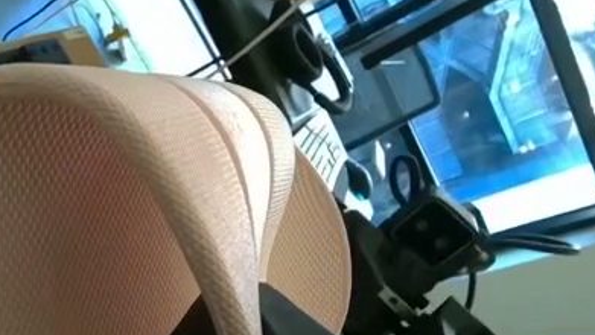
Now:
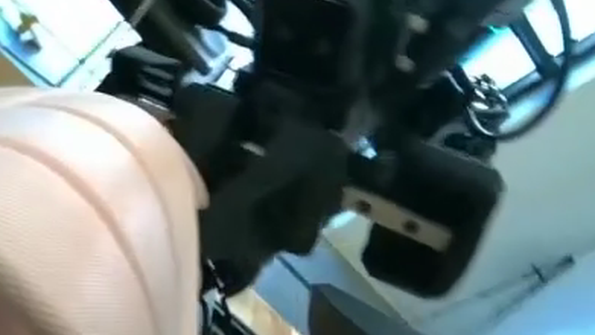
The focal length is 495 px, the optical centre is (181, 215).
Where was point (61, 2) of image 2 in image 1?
[155, 23]
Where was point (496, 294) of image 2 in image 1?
out of view
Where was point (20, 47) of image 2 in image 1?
[106, 55]
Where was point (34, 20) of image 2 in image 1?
[125, 33]
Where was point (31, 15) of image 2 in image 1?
[123, 28]
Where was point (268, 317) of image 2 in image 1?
out of view
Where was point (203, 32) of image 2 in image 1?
[292, 86]
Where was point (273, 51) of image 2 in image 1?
moved
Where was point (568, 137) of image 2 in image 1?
out of view
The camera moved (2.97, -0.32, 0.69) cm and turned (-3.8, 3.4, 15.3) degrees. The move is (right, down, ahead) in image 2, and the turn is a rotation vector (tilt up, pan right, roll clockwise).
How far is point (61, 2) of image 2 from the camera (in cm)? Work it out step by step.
Match in image 1: (155, 23)
Lens distortion: small
Without the rotation = (155, 23) rotated by (3.8, -3.4, -15.3) degrees = (68, 1)
Parallax in x = 68 − 61 = 7 px, too small to triangulate
Estimated depth ≈ 223.4 cm
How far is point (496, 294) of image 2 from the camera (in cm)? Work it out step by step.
Match in image 1: out of view, so can't triangulate
Estimated depth ≈ 342.4 cm
